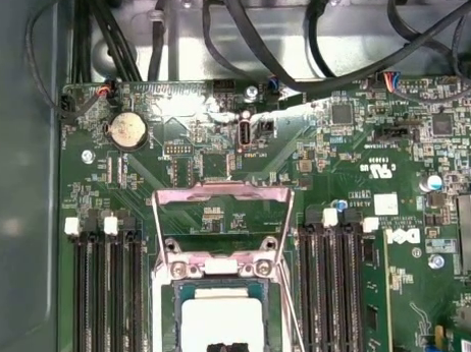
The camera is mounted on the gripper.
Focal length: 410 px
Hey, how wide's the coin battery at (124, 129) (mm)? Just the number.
23
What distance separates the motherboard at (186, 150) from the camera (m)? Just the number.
0.233
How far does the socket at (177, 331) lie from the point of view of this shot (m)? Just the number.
0.220
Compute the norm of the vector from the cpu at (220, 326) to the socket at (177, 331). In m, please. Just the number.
0.024
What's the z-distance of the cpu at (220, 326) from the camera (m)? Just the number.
0.214
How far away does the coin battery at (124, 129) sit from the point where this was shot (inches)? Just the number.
9.0
